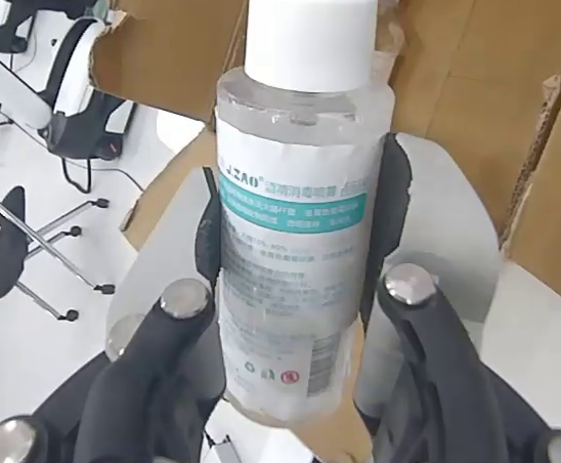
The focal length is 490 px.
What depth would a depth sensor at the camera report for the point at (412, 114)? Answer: Roughly 18.0 in.
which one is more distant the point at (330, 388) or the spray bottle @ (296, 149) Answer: The point at (330, 388).
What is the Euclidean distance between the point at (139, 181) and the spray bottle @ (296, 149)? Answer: Roughly 92.7 in.
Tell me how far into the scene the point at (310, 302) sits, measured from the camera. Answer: Roughly 4.5 in.
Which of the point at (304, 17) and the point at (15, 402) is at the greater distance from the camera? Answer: The point at (15, 402).
